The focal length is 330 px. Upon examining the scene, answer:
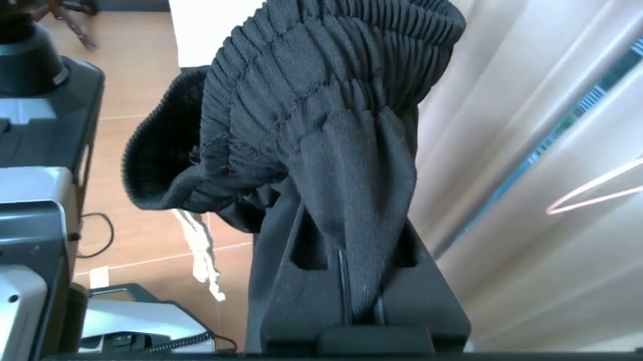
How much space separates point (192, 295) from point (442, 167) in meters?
0.982

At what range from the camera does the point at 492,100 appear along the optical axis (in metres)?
0.883

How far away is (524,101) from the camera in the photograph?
80.3 cm

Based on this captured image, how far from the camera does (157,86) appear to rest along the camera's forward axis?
176.8 cm

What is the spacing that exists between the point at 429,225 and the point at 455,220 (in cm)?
16.5

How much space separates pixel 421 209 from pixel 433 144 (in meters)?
0.273

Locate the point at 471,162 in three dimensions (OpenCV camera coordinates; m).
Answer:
(0.482, -0.055, 1.008)

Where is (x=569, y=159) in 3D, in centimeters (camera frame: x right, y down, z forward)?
(56.0, -4.6, 70.9)

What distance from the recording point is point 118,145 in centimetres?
146.1

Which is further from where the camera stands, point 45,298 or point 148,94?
point 148,94

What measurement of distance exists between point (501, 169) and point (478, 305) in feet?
1.492

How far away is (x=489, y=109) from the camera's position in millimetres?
897

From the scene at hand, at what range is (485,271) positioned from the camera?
3.349ft

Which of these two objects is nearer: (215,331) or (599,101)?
(599,101)

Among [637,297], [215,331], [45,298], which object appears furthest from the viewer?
[215,331]

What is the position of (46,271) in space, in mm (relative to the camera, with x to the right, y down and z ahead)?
(-292, 98, 345)

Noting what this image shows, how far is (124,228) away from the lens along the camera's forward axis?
1.241 m

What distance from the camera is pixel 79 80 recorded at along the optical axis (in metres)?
0.479

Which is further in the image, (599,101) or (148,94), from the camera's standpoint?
(148,94)

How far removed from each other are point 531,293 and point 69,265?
102.1cm

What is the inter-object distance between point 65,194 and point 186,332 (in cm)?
58.8

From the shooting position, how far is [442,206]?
1.153 metres

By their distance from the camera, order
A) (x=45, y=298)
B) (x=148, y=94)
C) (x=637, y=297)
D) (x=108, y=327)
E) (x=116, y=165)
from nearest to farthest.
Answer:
(x=45, y=298), (x=637, y=297), (x=108, y=327), (x=116, y=165), (x=148, y=94)
